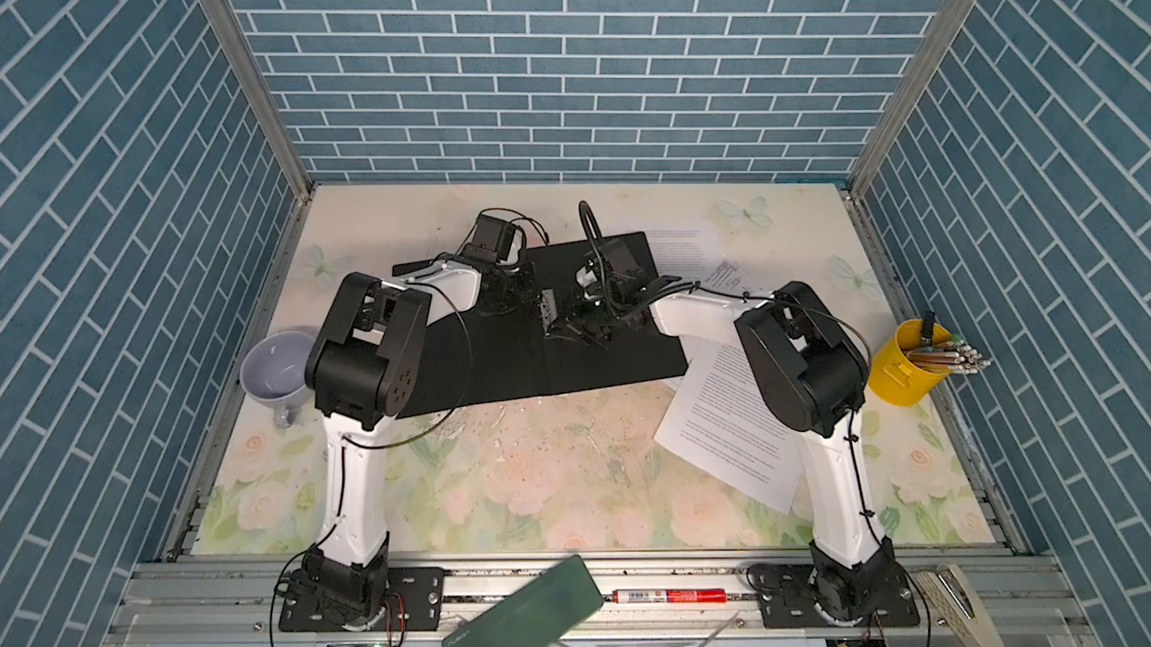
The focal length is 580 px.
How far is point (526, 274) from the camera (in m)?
0.959
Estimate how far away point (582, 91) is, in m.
1.094
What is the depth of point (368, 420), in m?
0.572
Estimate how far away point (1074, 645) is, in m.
0.723
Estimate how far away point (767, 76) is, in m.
1.077
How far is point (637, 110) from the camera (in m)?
1.132
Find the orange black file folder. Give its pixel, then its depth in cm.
(471, 353), 57.5 cm
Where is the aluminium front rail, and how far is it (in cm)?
(668, 591), 75.4 cm
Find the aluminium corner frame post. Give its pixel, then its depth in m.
(926, 87), 1.061 m
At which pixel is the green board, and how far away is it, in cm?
(572, 584), 74.9 cm
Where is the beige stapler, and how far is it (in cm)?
(953, 601), 72.9 cm
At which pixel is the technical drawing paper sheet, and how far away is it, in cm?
(726, 275), 109.1 cm
